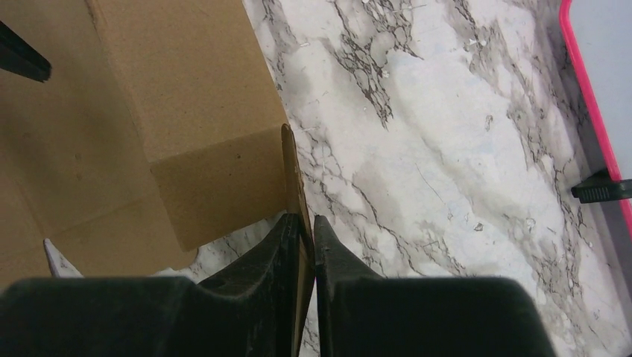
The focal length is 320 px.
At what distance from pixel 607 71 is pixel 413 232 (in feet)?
0.575

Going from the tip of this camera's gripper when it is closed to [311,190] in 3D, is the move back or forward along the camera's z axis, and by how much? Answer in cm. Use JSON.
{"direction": "forward", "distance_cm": 6.6}

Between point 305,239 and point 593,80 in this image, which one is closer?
point 305,239

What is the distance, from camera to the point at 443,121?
0.769 feet

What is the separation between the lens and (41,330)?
0.030 meters

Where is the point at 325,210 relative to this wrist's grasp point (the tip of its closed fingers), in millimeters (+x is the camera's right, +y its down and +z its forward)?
(10, 2, 68)

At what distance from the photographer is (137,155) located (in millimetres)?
195

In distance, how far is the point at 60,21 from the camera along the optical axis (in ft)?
0.615

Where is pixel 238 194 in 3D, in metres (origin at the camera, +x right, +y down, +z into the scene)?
(-0.030, 0.005, 0.123)

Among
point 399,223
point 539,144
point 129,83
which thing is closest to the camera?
point 129,83

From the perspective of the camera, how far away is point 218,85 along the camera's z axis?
0.365 feet

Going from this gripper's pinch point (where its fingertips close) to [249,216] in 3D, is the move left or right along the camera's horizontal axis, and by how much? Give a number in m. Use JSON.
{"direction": "left", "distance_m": 0.023}

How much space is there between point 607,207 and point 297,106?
0.860 feet

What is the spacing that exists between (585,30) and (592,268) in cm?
18.3

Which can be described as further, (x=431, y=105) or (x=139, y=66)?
(x=431, y=105)

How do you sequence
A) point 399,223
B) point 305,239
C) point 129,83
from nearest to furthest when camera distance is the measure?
1. point 129,83
2. point 305,239
3. point 399,223

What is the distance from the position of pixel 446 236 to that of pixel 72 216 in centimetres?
24.3

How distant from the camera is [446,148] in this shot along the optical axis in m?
0.234

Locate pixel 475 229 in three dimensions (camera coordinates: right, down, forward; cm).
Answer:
(11.7, 3.6, 23.9)

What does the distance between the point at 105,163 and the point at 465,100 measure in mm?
245

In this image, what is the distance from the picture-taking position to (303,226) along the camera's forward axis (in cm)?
12.9

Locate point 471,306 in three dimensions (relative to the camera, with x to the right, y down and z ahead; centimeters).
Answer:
(1.5, 1.2, 3.1)

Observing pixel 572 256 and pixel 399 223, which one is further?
pixel 572 256

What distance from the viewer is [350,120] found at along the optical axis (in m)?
0.221

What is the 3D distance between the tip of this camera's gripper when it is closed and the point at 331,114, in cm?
9.5

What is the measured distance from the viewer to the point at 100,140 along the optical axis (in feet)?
0.627

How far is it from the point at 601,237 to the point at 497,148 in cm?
11.9
